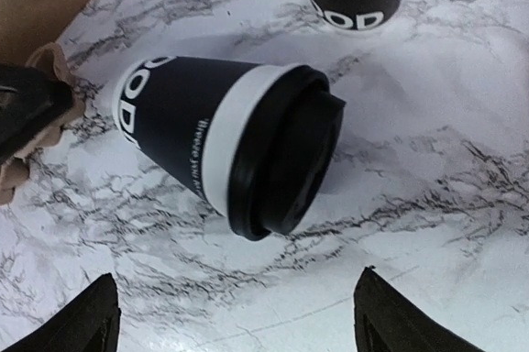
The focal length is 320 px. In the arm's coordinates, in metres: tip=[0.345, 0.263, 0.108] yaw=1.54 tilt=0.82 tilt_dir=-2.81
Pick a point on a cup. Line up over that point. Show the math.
Cup: pixel (246, 132)
Where the gripper would land: (294, 261)
Gap right in the image ≈ 0.001 m
Gap up in the image ≈ 0.058 m
Image right, in the arm's axes = (cos(yaw), sin(yaw)) = (cos(1.54), sin(1.54)) = (0.031, 1.000)
Image up, in the arm's axes = (-sin(yaw), cos(yaw)) = (-1.000, 0.031)
Move = gap right · image right + gap up · image up = 0.001 · (0.031, 1.000) + 0.058 · (-1.000, 0.031) = (-0.058, 0.003) m
Target = tip + move = (0.345, 0.263) + (-0.058, 0.003) = (0.287, 0.266) m
Length of the move = √((-0.058)² + 0.003²) = 0.058 m
Lined up to begin with (within 0.02 m)? 0.058 ≥ 0.02, so no
